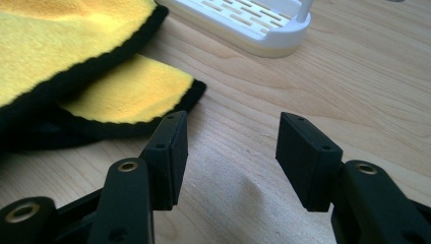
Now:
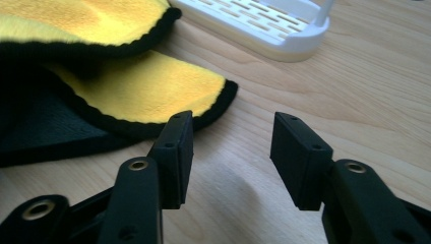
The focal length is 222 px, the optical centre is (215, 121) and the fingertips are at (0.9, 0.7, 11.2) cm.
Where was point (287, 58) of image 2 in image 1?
[268, 53]
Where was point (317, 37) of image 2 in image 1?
[298, 32]
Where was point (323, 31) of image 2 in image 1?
[305, 26]
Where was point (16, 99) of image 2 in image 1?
out of view
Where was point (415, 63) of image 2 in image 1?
[392, 62]
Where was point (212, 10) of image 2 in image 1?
[195, 4]
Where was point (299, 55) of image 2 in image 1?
[280, 51]
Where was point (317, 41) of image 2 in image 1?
[299, 36]
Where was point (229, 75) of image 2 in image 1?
[209, 70]
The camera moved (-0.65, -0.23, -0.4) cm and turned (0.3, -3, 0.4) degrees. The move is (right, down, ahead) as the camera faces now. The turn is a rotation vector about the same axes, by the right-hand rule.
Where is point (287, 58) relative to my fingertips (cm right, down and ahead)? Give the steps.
Match in image 1: (268, 53)
Lens distortion: small
Corrected for the turn = (268, 53) rotated by (-0.3, 3, -0.4) degrees = (280, 53)
Disparity in x = 280 - 287 = -7 px, too small to triangulate
Estimated depth ≈ 18.3 cm
Right of the camera = (x - centre x) · depth / focal length = (287 - 215) · 18.3 / 222 = 5.9 cm
Down from the camera = (y - centre y) · depth / focal length = (58 - 121) · 18.3 / 222 = -5.2 cm
From the fingertips = (right, down, depth) - fingertips = (5.9, -5.2, 18.3) - (0.9, 0.7, 11.2) = (5.0, -5.9, 7.1) cm
If I closed now, would that point be between the fingertips? no
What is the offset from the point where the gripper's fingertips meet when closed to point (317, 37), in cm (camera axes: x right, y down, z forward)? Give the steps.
Match in image 1: (298, 32)
Lens distortion: small
Corrected for the turn = (298, 32) rotated by (-0.3, 3, -0.4) degrees = (311, 31)
Disparity in x = 311 - 317 = -6 px, too small to triangulate
Estimated depth ≈ 17.3 cm
Right of the camera ≈ 8.1 cm
Down from the camera ≈ -6.7 cm
From the fingertips = (right, down, depth) - fingertips = (8.1, -6.7, 17.3) - (0.9, 0.7, 11.2) = (7.2, -7.4, 6.1) cm
If I closed now, would that point be between the fingertips? no
